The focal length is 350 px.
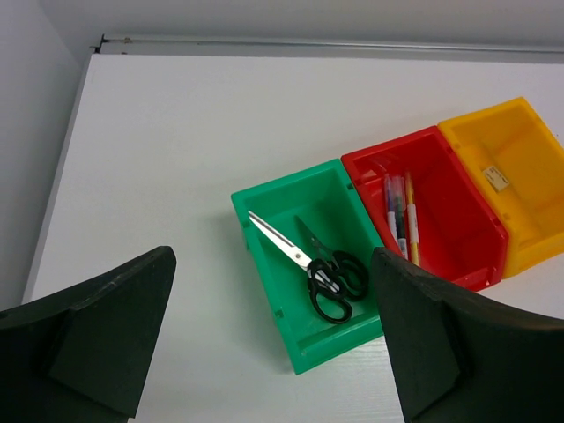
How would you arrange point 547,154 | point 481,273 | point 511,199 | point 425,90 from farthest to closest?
point 425,90
point 511,199
point 547,154
point 481,273

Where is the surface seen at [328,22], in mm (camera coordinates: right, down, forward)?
(65, -286, 504)

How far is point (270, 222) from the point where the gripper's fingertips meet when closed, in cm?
24.1

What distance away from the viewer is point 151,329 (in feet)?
0.411

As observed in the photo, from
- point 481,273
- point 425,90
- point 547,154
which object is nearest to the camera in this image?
point 481,273

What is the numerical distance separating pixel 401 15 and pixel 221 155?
336mm

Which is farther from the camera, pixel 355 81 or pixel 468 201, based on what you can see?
pixel 355 81

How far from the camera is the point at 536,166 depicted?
15.23 inches

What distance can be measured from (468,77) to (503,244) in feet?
0.929

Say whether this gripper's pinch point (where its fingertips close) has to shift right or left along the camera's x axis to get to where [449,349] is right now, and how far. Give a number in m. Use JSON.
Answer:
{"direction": "right", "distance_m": 0.045}

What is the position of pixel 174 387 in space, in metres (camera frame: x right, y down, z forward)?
(-0.107, 0.167, 0.333)

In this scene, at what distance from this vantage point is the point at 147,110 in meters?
0.448

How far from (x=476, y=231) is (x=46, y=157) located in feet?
1.824

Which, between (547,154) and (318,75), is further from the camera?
(318,75)

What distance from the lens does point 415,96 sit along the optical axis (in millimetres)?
472

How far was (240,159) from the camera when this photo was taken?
0.427 metres

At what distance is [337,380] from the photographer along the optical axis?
341 millimetres

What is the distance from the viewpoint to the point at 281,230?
38.8 centimetres

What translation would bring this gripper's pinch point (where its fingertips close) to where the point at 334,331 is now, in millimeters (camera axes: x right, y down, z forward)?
(53, 93, 177)

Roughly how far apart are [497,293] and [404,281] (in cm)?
34.4

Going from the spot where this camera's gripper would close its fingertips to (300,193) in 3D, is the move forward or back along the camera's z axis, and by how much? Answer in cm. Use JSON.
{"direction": "forward", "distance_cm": 21.2}

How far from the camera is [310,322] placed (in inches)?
13.97

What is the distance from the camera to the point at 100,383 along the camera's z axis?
9.1cm

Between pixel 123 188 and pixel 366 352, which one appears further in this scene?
pixel 123 188

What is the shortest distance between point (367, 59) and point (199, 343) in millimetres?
435

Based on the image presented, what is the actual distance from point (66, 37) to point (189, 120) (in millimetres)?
261

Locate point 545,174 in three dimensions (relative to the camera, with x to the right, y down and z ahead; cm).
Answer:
(29.1, -4.7, 38.1)
